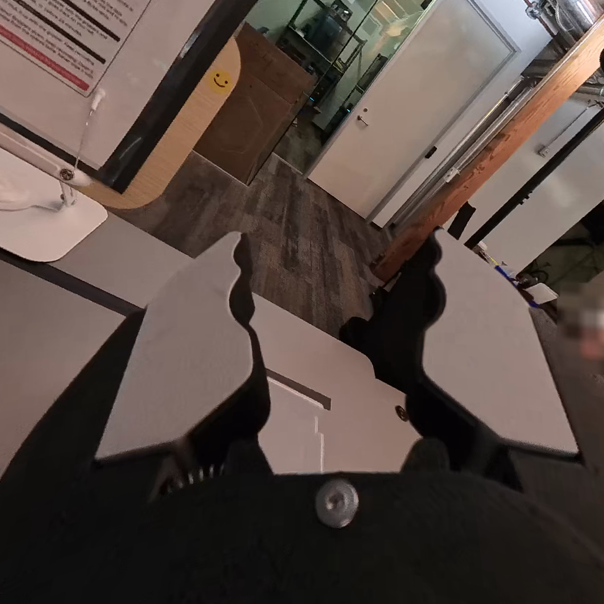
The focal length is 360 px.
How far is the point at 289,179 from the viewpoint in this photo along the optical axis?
3610mm

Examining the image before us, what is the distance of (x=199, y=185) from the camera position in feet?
7.77

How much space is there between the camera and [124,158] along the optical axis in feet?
1.28

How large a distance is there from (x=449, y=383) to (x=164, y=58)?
1.420 ft

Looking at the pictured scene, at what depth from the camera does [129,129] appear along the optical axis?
1.253 feet

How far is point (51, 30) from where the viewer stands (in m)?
0.34

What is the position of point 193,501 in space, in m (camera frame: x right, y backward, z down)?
(-0.014, -0.057, 0.027)

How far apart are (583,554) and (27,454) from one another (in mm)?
85

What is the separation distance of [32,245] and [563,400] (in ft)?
1.82

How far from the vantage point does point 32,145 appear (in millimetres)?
365

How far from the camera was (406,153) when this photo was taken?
3.83 m

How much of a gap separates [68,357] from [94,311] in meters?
0.07

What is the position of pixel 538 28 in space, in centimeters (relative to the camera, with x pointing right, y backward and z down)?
(234.7, -292.3, -271.4)

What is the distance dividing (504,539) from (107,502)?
57 mm

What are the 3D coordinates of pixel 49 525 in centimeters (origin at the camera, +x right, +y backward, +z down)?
(-3.5, -6.1, 3.1)

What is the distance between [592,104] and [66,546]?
586.9 centimetres

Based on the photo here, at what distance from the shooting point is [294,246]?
8.557 feet

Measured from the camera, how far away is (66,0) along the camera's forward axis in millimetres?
332
